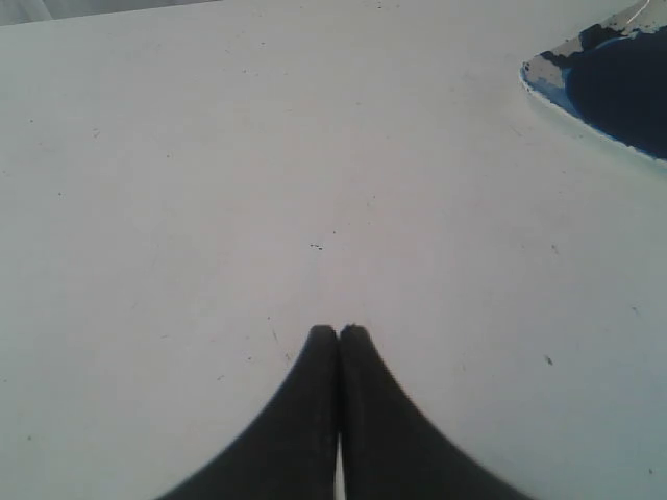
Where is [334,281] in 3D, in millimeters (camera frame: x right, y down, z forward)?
(1, 33, 306)

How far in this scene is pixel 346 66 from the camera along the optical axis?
52.0cm

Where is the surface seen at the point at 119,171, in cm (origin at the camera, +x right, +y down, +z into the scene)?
(-17.2, -4.5, 41.8)

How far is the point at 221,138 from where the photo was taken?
0.44m

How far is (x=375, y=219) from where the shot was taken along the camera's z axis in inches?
13.53

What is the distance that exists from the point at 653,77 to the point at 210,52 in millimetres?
433

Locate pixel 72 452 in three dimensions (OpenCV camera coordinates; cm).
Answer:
(-12.3, 10.8, 24.7)

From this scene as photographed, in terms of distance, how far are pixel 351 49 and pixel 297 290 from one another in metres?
0.34

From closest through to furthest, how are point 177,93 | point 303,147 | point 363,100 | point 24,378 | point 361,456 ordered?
point 361,456, point 24,378, point 303,147, point 363,100, point 177,93

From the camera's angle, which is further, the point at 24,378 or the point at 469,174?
the point at 469,174

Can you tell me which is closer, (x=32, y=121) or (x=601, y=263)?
(x=601, y=263)

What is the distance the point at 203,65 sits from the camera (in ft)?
1.83

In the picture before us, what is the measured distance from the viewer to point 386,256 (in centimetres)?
31.7

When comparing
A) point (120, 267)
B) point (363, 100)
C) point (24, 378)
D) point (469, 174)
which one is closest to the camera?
point (24, 378)

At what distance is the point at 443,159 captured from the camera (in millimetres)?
386

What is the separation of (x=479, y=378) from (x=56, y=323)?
0.24 metres

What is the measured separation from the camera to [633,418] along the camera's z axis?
0.23 meters

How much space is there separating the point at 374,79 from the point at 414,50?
0.231 feet

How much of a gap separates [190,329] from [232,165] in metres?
0.16

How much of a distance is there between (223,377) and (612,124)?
0.32 meters

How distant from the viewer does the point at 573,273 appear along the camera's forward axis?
0.29m

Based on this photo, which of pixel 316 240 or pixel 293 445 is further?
pixel 316 240

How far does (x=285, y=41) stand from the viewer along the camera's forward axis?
58.1cm
